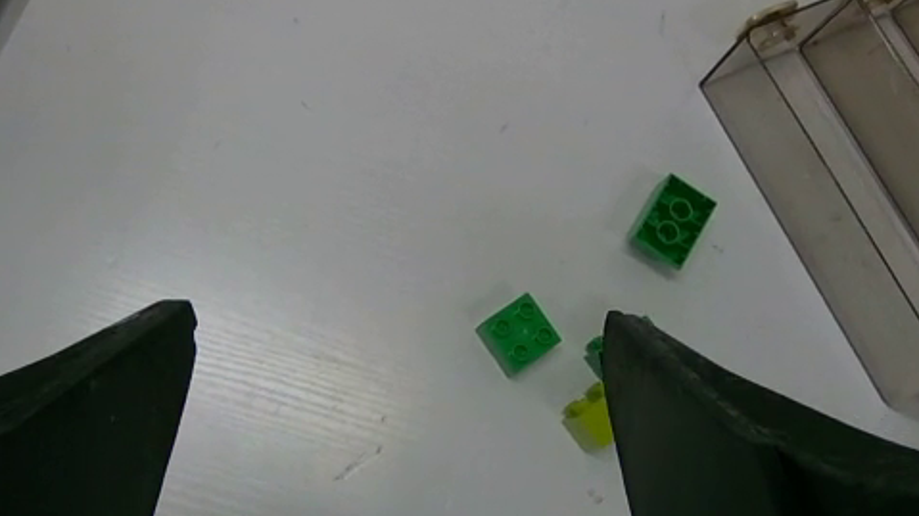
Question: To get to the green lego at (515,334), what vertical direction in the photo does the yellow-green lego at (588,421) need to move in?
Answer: Up

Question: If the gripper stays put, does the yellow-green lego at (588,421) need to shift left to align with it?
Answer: Yep

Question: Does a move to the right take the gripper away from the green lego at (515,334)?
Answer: Nope

